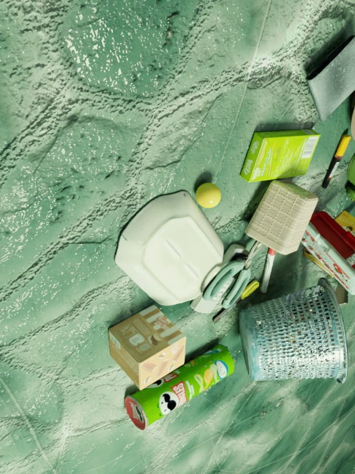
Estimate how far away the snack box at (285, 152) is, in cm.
105.7
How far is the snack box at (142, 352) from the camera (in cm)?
103.4
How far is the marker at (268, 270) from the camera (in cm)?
125.7
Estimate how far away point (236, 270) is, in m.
1.14
